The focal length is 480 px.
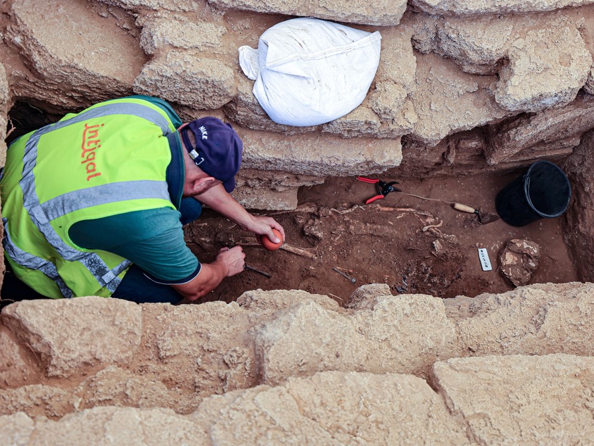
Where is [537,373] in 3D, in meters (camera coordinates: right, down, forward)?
(1.07, 0.67, 2.16)

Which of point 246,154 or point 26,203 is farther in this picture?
point 246,154

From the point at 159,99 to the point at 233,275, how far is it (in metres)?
1.43

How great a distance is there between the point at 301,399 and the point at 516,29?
8.57 ft

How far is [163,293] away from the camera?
2.86 meters

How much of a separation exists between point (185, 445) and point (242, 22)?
233 centimetres

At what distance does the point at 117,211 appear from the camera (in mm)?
2182

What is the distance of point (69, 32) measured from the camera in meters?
2.62

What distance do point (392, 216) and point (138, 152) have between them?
251cm

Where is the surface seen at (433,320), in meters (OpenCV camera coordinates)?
(0.66, 0.47, 2.35)

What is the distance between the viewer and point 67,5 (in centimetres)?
263

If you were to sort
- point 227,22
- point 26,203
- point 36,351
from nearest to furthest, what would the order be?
point 36,351 < point 26,203 < point 227,22

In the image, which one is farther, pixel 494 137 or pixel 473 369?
pixel 494 137

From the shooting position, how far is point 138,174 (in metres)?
2.24

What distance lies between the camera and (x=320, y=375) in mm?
1938

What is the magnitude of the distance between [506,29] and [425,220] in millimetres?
1705

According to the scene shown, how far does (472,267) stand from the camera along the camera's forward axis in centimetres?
416

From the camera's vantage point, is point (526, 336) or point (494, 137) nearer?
point (526, 336)

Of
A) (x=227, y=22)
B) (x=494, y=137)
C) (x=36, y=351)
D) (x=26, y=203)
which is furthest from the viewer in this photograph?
(x=494, y=137)

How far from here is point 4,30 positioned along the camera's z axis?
2.50 m

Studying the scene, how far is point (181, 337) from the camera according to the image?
215cm

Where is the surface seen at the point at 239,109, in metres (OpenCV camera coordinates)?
(-0.35, -0.70, 2.94)

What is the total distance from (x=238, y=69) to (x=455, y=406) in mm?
2118
